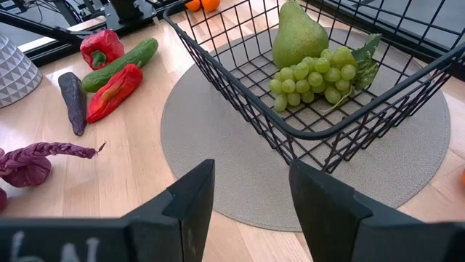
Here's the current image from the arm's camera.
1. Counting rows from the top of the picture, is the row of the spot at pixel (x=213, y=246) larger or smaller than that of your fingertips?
Larger.
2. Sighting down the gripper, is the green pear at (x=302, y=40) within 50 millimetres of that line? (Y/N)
N.
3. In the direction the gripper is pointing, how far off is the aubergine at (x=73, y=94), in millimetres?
298
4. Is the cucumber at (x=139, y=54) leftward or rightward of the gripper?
left
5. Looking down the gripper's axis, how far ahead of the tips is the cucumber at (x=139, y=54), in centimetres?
36.7
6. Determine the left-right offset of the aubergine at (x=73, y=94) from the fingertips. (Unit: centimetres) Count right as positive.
-28.7
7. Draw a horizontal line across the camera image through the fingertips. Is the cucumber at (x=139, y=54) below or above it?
Above.
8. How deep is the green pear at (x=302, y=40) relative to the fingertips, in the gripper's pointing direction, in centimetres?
21.0
